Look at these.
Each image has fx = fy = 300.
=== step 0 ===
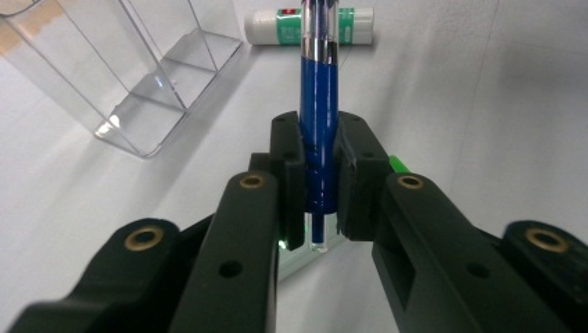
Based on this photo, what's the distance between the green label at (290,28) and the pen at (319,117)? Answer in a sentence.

A straight line from the green label at (290,28) to the pen at (319,117) would be 160 millimeters long.

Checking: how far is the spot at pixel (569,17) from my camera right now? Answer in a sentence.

From the viewpoint of this photo, the spot at pixel (569,17) is 225 millimeters away.

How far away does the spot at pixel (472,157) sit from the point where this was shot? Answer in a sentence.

The distance from the camera to the spot at pixel (472,157) is 174 millimeters.

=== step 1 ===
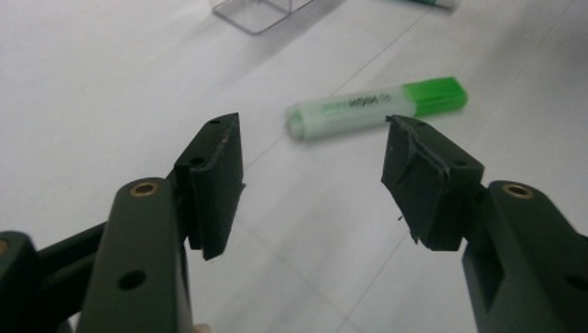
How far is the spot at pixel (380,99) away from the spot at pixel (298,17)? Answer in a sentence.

A string stretched from the spot at pixel (380,99) to the spot at pixel (298,17) would measure 122 millimeters.

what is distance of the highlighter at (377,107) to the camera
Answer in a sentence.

The camera is separated from the highlighter at (377,107) by 189 millimeters.

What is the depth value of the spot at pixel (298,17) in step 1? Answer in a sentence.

The spot at pixel (298,17) in step 1 appears at a camera distance of 261 millimeters.

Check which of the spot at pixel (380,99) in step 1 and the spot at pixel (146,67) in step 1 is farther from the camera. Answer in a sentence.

Comparing how far the spot at pixel (380,99) in step 1 and the spot at pixel (146,67) in step 1 are from the camera, the farther is the spot at pixel (146,67) in step 1.

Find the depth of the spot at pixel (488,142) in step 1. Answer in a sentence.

Measured from the camera, the spot at pixel (488,142) in step 1 is 194 millimeters away.

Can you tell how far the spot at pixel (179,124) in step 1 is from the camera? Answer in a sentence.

The distance from the camera to the spot at pixel (179,124) in step 1 is 196 millimeters.

